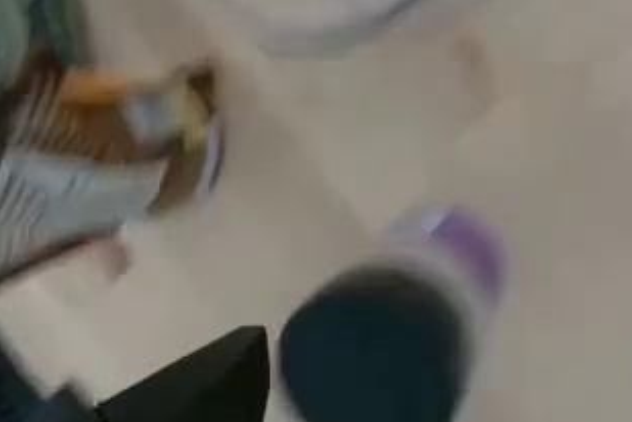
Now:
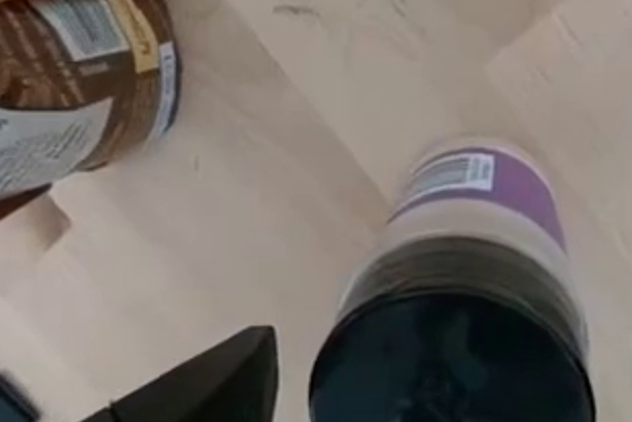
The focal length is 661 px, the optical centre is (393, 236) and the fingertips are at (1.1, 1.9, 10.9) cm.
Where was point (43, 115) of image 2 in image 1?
[120, 173]
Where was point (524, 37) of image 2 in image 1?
[478, 121]
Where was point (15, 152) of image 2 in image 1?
[98, 197]
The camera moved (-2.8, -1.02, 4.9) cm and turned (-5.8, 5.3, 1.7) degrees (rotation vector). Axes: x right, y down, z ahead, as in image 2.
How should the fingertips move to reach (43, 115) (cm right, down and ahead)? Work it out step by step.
In image 1: (120, 173)
Lens distortion: small
Corrected for the turn = (120, 173) rotated by (5.8, -5.3, -1.7) degrees = (38, 110)
Disparity in x = 38 − 43 = -5 px, too small to triangulate
Depth ≈ 14.3 cm
Right of the camera = (x − centre x) × depth / focal length = (43 − 393) × 14.3 / 661 = -7.6 cm
Down from the camera = (y − centre y) × depth / focal length = (115 − 236) × 14.3 / 661 = -2.6 cm
Offset = (right, down, depth) − fingertips = (-7.6, -2.6, 14.3) − (1.1, 1.9, 10.9) = (-8.7, -4.5, 3.4) cm
If I closed now, would that point be between the fingertips? no
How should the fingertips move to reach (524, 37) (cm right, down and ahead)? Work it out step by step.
In image 1: (478, 121)
Lens distortion: small
Corrected for the turn = (478, 121) rotated by (5.8, -5.3, -1.7) degrees = (413, 50)
Disparity in x = 413 − 524 = -111 px
Pixels from centre = 413 − 393 = 20 px
Depth = (focal length × move right − pixels from centre × move ahead) / disparity = (661 × (-2.8) − 20 × 4.9) / (-111) = (-1850.8 − 98) / (-111) = -1948.8 / (-111) = 17.6 cm
Right of the camera = (x − centre x) × depth / focal length = (524 − 393) × 17.6 / 661 = 3.5 cm
Down from the camera = (y − centre y) × depth / focal length = (37 − 236) × 17.6 / 661 = -5.3 cm
Offset = (right, down, depth) − fingertips = (3.5, -5.3, 17.6) − (1.1, 1.9, 10.9) = (2.4, -7.2, 6.7) cm
If I closed now, would that point be between the fingertips? no
